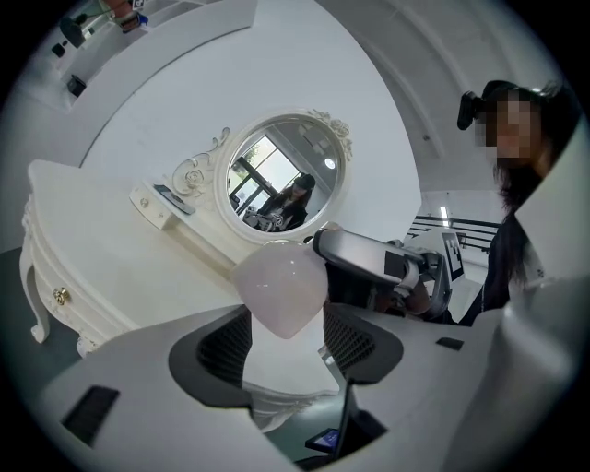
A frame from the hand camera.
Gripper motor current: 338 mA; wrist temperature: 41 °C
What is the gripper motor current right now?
The gripper motor current is 338 mA.

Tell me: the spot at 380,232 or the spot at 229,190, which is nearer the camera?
spot at 229,190

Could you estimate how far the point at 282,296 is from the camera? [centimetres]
9.8

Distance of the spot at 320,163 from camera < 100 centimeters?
Yes

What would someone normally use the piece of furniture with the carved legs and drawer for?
It is a dressing table, used for getting ready and keeping grooming items.

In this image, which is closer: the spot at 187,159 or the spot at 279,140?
spot at 187,159

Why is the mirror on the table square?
It isn't square; it's round.

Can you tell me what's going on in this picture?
A gripper holds a smooth pale pink object in front of a white vanity with a mirror, while a person wearing headgear stands to the right.

